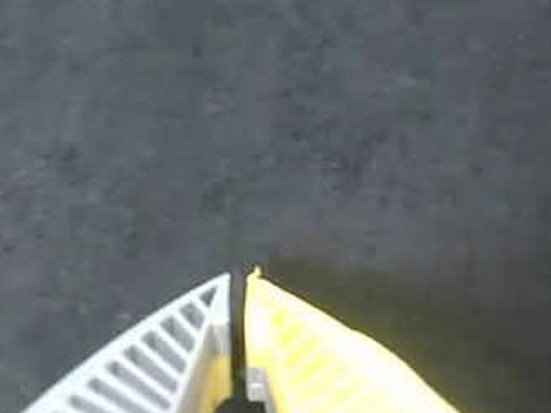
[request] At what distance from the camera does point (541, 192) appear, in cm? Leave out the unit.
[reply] 13.8
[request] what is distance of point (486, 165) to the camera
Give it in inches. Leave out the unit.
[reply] 5.4
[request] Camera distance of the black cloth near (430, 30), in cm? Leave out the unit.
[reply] 13.8
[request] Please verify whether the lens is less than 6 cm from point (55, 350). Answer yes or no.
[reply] no
